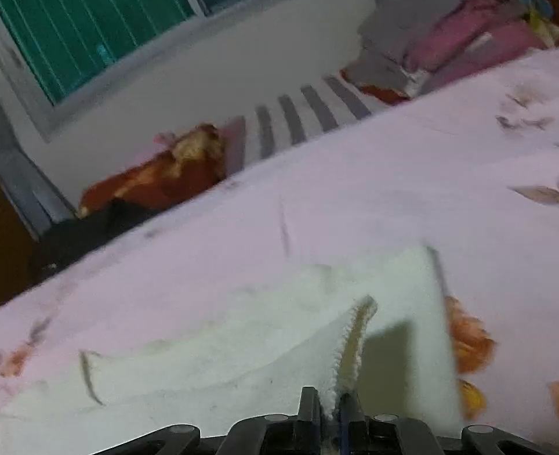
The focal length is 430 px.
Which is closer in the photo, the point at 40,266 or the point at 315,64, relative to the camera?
the point at 40,266

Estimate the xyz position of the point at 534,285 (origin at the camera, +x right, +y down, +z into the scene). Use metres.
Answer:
(0.134, 0.027, 0.197)

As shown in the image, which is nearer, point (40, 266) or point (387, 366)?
point (387, 366)

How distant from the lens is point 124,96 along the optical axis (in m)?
1.719

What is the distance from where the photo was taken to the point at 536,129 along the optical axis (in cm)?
30.5

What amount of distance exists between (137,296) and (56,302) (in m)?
0.157

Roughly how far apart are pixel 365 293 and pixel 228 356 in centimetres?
9.1

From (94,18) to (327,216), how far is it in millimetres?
1749

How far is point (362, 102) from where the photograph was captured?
1272 mm

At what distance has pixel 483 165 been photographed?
29.9 centimetres

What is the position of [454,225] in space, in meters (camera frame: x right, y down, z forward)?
(0.111, -0.003, 0.260)

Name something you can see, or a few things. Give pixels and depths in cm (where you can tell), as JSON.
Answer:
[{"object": "white cloth", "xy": [271, 357]}, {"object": "pink flowered bed sheet", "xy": [445, 195], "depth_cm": 29.0}]

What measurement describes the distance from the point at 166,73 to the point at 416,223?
5.456 feet

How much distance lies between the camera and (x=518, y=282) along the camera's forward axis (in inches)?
8.05

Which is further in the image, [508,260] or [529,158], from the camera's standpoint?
[529,158]

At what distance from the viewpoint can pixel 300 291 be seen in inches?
10.64

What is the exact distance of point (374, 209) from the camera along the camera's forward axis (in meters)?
0.311

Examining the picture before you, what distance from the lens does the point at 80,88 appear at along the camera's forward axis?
5.544 feet
